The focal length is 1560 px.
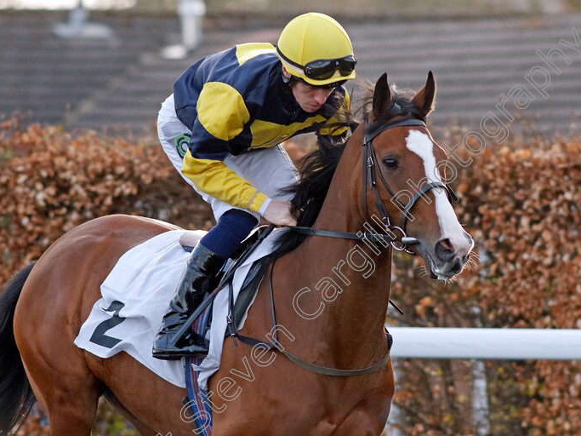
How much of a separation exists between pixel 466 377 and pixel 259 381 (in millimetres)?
3863

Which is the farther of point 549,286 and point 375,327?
point 549,286

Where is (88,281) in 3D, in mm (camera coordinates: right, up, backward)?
(-926, -290, -7139)

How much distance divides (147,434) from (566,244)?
281 cm

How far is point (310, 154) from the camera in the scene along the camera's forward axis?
6121 mm

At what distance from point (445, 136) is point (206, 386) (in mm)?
4081

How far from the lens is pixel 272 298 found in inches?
230

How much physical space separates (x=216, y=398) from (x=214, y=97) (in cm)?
113

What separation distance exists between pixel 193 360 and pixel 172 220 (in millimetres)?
3822

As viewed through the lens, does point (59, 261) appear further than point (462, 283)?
No

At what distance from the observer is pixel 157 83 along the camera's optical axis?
22.3 m

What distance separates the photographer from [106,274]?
23.3 feet

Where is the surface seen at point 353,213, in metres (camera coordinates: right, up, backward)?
(0.22, 0.02, -5.55)

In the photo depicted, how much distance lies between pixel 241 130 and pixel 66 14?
2354 cm

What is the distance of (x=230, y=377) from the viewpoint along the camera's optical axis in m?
5.74

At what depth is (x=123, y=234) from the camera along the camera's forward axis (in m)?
7.42

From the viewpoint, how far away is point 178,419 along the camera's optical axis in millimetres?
6360

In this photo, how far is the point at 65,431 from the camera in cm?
705

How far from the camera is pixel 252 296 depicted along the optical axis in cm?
592

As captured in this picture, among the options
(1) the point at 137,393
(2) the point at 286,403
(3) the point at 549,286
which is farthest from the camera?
(3) the point at 549,286

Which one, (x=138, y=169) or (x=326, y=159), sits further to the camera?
(x=138, y=169)

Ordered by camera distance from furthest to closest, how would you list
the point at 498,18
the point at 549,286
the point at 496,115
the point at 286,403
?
the point at 498,18 > the point at 496,115 > the point at 549,286 > the point at 286,403

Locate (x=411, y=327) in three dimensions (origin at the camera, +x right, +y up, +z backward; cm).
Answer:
(68, -61, -873)
